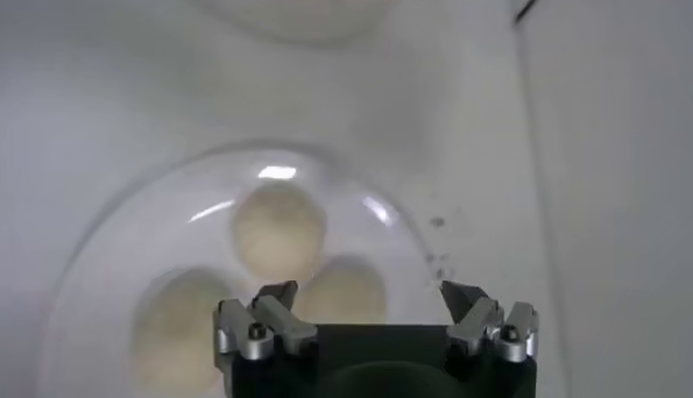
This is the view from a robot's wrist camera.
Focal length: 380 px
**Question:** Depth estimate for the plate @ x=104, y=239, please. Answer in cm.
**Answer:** About 30.8 centimeters

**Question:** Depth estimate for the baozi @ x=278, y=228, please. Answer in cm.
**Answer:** About 34.2 centimeters

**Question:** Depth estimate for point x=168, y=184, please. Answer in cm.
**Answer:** About 32.3 centimeters

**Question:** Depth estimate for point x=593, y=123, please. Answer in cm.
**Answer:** About 42.3 centimeters

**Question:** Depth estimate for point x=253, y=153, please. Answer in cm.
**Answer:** About 34.2 centimeters

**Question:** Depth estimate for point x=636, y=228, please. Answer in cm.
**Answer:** About 36.4 centimeters

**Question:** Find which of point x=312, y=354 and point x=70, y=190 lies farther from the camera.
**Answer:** Point x=70, y=190

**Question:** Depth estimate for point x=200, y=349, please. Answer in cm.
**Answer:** About 31.0 centimeters

